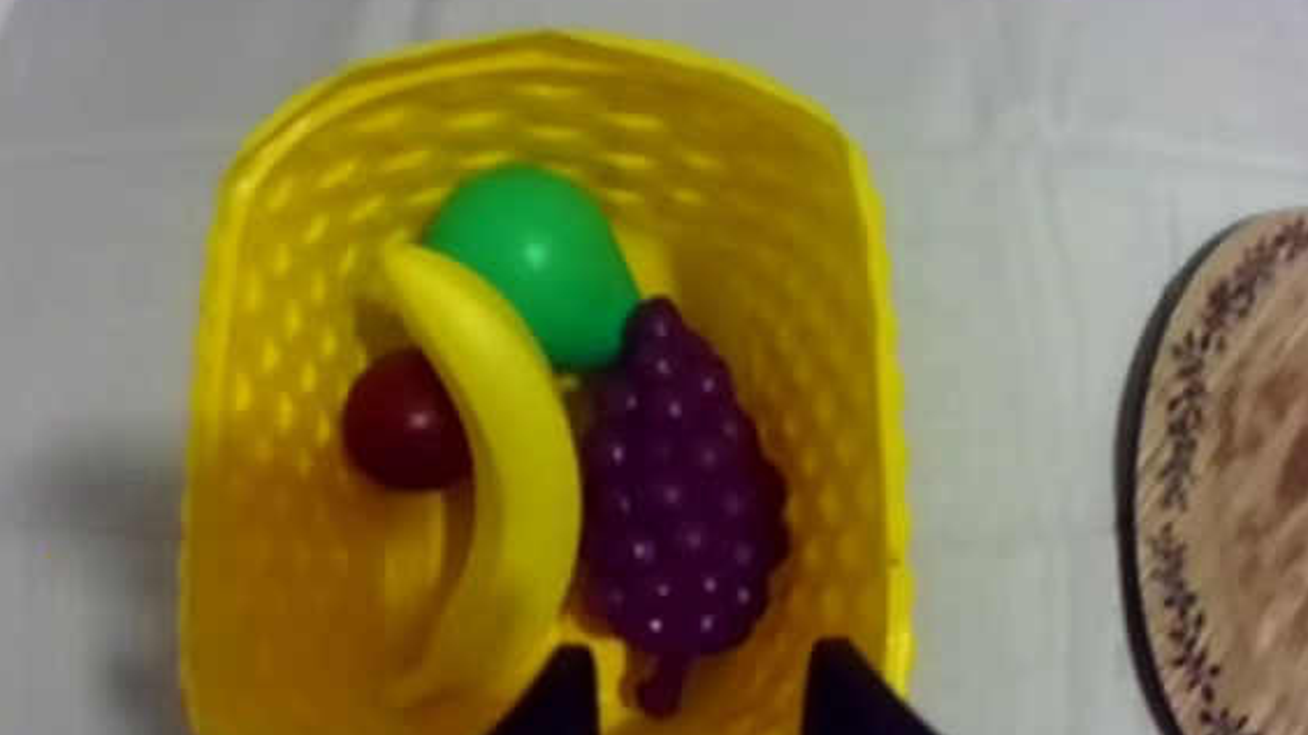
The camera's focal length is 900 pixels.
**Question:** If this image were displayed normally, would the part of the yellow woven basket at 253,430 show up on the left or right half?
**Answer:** Left

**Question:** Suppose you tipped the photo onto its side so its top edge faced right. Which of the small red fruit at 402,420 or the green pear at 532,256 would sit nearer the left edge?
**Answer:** The small red fruit

